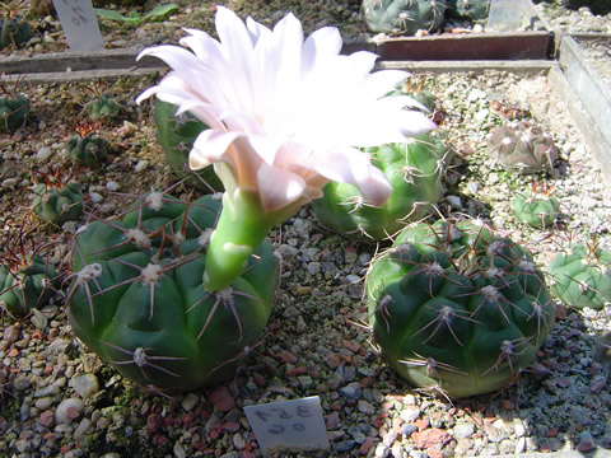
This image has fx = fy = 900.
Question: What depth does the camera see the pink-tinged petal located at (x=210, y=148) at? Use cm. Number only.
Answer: 17.8

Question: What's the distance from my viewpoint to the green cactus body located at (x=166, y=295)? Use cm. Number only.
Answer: 24.3

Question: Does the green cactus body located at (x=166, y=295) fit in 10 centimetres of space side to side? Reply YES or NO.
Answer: YES.

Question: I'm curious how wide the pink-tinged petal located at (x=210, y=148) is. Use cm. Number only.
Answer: 0.6

